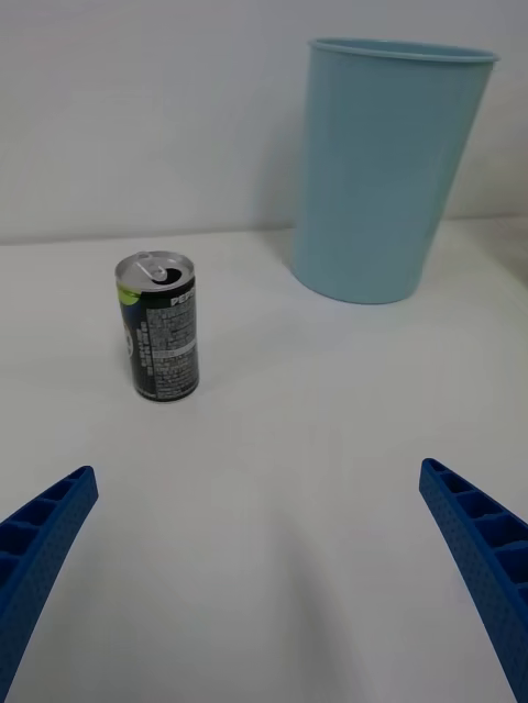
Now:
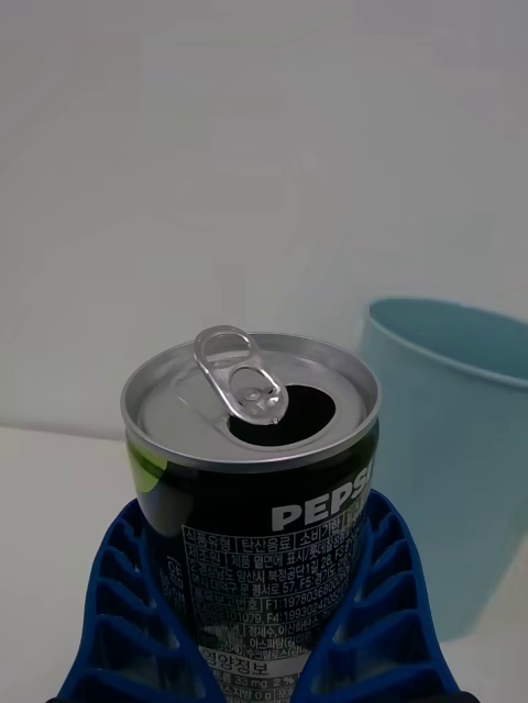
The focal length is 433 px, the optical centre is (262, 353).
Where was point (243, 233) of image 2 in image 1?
[181, 6]
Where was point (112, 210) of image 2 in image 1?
out of view
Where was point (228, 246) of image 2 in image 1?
[169, 23]
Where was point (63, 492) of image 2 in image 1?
[82, 279]
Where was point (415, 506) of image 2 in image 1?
[364, 201]
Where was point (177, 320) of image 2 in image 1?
[136, 112]
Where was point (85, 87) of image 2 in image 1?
out of view
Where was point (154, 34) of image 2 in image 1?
out of view
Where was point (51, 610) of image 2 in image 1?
[117, 335]
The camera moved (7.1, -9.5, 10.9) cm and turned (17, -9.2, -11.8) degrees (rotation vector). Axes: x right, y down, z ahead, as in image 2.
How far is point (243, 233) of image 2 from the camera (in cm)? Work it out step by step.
Match in image 1: (181, 6)
Lens distortion: too large to triangulate
Depth by eye ~ 40.2 cm
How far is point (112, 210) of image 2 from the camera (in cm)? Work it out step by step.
Match in image 1: out of view, so can't triangulate
Depth by eye ~ 39.2 cm
